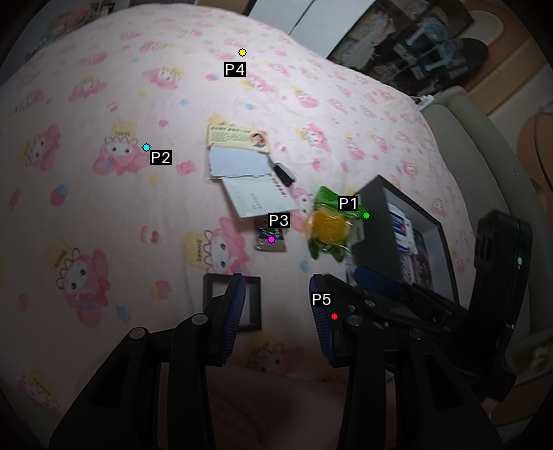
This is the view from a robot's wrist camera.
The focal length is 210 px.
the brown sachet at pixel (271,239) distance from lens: 0.295 m
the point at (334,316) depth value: 0.078 m
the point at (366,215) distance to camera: 0.346 m
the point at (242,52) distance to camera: 0.491 m
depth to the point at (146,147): 0.249 m
